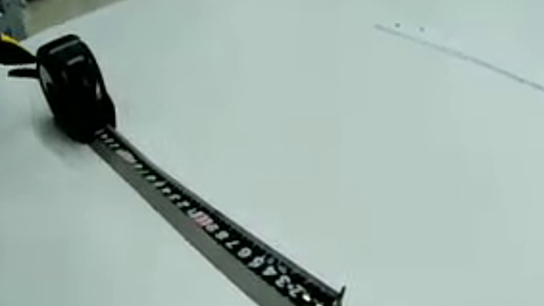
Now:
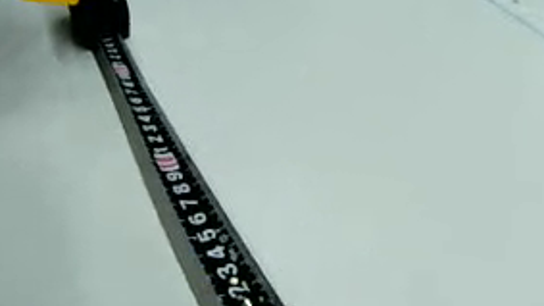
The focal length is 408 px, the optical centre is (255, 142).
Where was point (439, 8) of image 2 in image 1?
[362, 51]
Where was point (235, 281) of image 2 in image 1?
[291, 286]
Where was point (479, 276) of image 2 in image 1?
[454, 236]
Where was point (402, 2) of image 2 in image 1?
[332, 53]
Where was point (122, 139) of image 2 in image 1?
[149, 210]
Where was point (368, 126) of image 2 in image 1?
[339, 156]
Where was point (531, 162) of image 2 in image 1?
[467, 151]
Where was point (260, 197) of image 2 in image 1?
[281, 225]
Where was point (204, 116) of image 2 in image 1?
[211, 178]
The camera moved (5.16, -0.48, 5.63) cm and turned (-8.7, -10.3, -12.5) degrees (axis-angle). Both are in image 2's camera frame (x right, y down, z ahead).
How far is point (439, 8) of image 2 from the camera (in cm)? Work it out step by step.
Match in image 1: (362, 51)
Lens distortion: too large to triangulate
Estimated depth ≈ 33.7 cm
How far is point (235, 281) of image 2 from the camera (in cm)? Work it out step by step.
Match in image 1: (291, 286)
Lens distortion: too large to triangulate
Estimated depth ≈ 15.9 cm
